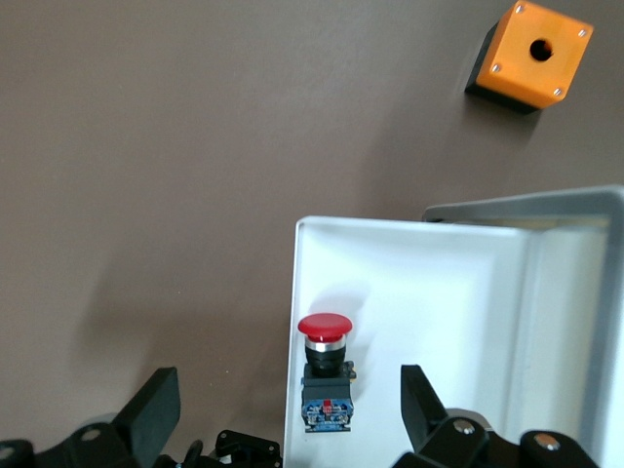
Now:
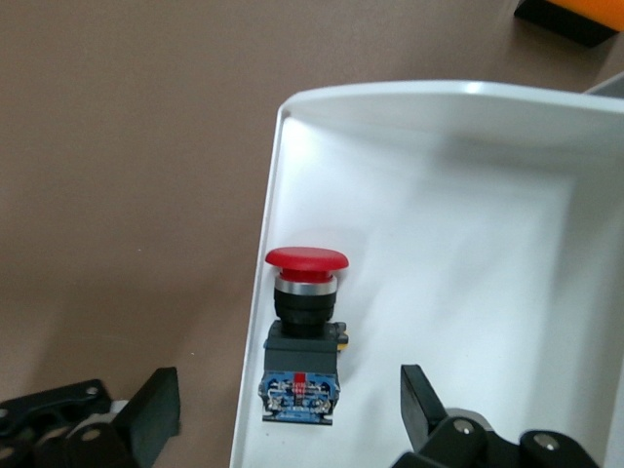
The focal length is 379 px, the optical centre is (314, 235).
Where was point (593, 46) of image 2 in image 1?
[526, 113]
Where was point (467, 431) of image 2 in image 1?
on the gripper
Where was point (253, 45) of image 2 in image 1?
[260, 124]
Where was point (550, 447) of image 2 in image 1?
on the gripper
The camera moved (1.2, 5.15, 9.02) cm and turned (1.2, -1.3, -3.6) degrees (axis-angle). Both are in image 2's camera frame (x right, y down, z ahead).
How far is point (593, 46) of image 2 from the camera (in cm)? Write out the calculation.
Match in image 1: (526, 113)
Lens distortion: small
With the camera's turn undone = (526, 113) rotated by (-1.2, 1.3, 3.6) degrees = (543, 134)
Disparity in y = 134 - 46 = 88 px
Pixels from centre = 134 - 235 = -101 px
Depth = (focal length * move down - pixels from centre * move ahead) / disparity = (379 * 5.15 - (-101) * 9.02) / 88 = (1951.85 - (-911.02)) / 88 = 2862.87 / 88 = 32.5 cm
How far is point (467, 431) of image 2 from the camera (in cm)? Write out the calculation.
Match in image 1: it moves with the camera, so can't triangulate
Depth by eye: about 10.1 cm
